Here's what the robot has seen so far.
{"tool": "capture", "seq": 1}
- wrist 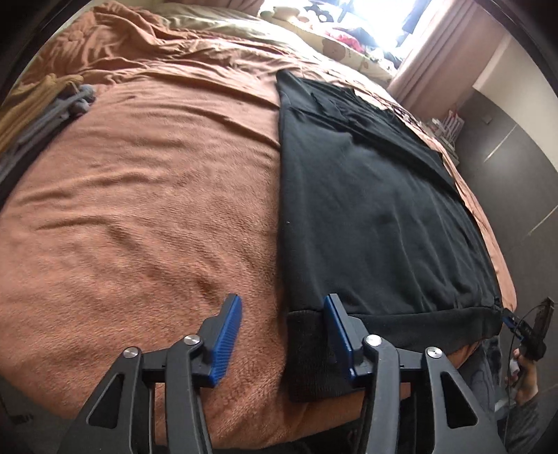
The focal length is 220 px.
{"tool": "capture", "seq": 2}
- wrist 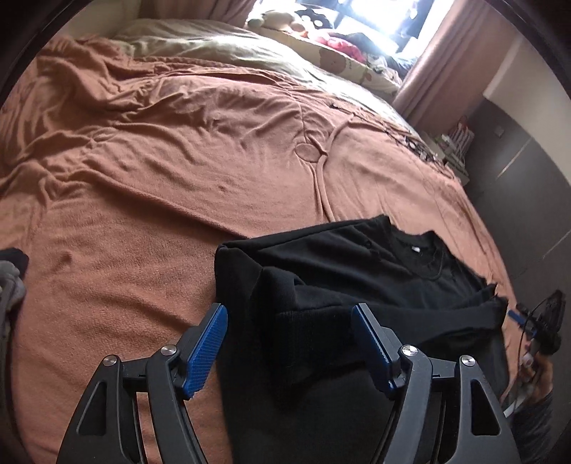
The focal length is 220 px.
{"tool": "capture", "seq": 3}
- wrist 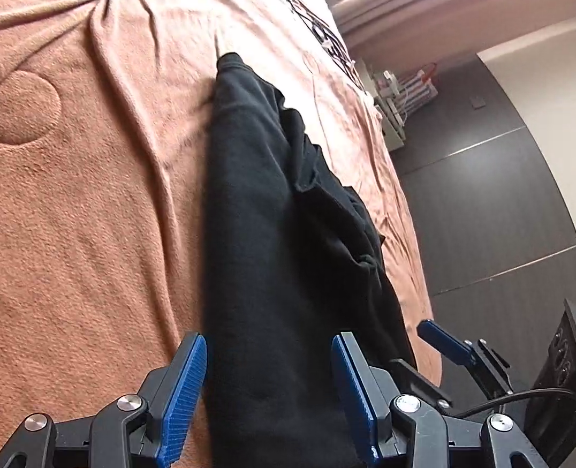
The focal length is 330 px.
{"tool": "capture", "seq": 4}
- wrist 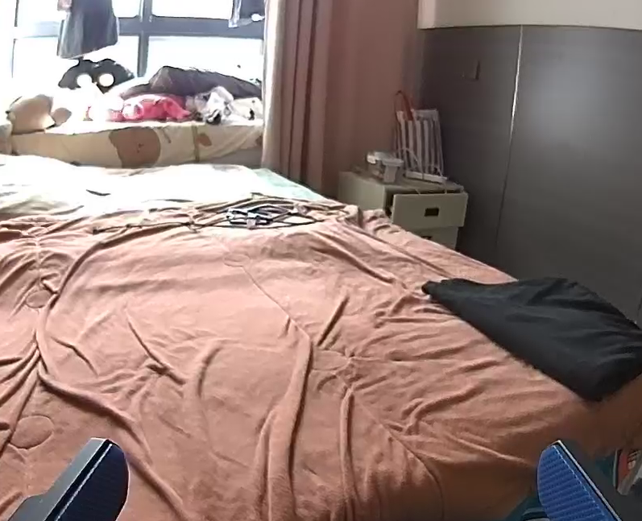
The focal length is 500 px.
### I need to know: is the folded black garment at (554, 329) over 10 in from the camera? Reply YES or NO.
YES

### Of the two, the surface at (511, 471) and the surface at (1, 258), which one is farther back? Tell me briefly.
The farther one is the surface at (1, 258).

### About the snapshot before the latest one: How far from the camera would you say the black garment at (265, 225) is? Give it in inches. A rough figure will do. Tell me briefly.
9 in from the camera.

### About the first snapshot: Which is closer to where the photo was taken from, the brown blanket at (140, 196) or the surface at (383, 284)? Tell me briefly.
The brown blanket at (140, 196) is closer to the camera.

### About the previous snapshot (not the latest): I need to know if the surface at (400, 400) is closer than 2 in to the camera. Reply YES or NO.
NO

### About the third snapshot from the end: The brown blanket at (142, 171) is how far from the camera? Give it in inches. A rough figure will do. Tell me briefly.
It's 9 in away.

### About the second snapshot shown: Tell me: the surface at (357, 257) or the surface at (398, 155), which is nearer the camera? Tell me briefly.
The surface at (357, 257) is nearer.

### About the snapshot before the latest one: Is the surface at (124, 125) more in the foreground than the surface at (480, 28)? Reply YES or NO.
YES

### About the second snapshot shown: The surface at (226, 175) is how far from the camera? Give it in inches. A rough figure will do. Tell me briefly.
The depth is 11 in.

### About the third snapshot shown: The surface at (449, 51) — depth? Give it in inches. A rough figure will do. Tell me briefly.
About 64 in from the camera.

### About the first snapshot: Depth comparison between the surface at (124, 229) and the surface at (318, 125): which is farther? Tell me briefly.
The surface at (318, 125), I'd say.

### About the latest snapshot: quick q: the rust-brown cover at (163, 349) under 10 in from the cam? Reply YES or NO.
NO

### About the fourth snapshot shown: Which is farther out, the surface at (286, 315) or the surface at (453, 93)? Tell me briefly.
The surface at (453, 93) is the farther one.

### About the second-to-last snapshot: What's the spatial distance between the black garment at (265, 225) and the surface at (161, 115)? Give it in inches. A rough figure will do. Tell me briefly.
I get 5 in.

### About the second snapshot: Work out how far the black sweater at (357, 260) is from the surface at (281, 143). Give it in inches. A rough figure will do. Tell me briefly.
Roughly 10 in in a straight line.

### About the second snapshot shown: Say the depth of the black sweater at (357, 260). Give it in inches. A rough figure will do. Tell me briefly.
That's 10 in.

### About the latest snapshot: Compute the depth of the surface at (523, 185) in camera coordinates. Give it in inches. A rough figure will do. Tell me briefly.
70 in from the camera.

